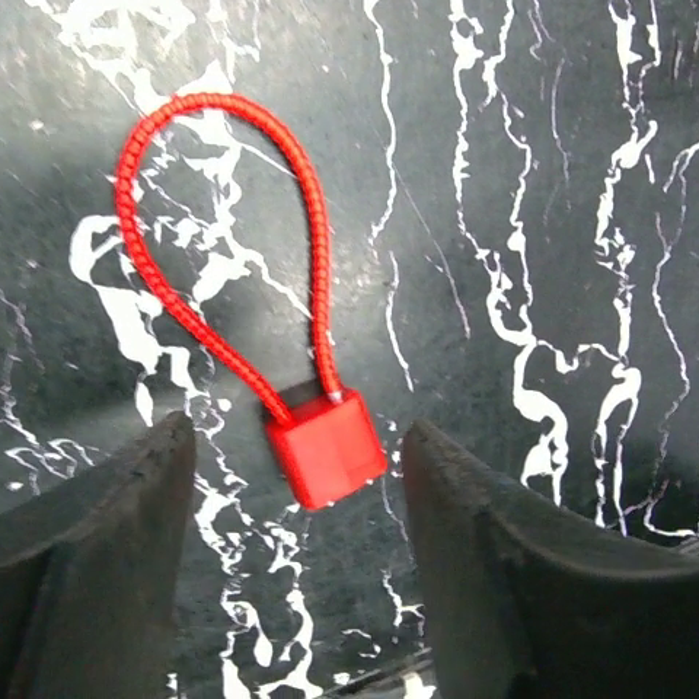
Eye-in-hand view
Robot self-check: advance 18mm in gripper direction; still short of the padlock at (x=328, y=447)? yes
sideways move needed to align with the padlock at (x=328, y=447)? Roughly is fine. right: 10mm
